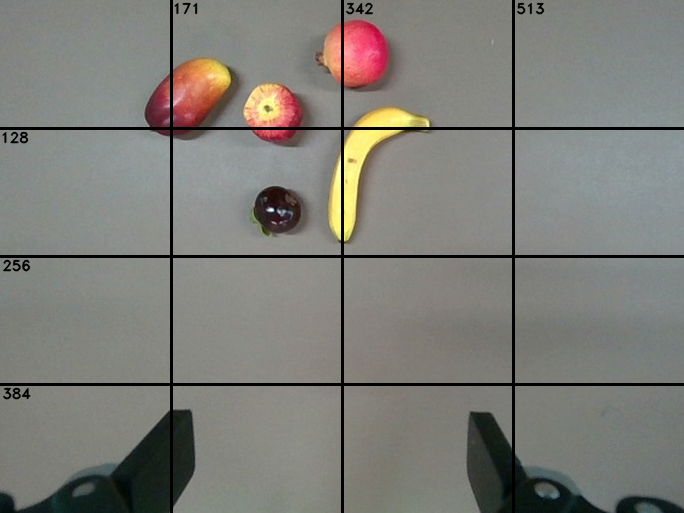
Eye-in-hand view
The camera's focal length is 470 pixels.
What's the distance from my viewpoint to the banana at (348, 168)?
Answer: approximately 23.2 inches
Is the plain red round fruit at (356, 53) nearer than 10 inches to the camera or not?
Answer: no
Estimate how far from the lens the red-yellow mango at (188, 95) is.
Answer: approximately 22.7 inches
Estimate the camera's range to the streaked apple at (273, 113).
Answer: approximately 22.1 inches
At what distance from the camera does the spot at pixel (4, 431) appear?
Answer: approximately 28.0 inches
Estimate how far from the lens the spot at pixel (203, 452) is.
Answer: approximately 27.3 inches
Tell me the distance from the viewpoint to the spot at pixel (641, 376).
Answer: approximately 24.8 inches
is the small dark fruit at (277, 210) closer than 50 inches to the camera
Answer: yes
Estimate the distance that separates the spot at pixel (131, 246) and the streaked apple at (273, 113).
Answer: approximately 11.2 inches
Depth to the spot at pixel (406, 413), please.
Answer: approximately 26.1 inches
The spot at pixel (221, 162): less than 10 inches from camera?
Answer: no
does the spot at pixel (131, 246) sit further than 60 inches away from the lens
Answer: no
